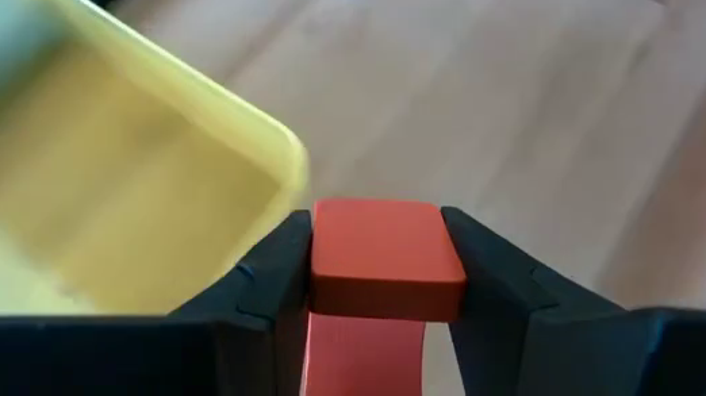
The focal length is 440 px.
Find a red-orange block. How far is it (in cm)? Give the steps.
Pixel: (388, 273)
Endpoints: (311, 254), (460, 263)
Size in pixels = sqrt((460 - 311)^2 + (263 - 254)^2) = 149 px
Actual size: about 2.9 cm
Depth = focal length * actual size / size in pixels = 440 * 2.9 / 149 = 8.6 cm
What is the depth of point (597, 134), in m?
0.249
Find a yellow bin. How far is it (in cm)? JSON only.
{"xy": [99, 179], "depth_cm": 24.1}
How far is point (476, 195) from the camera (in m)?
0.237
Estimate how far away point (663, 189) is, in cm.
23.8
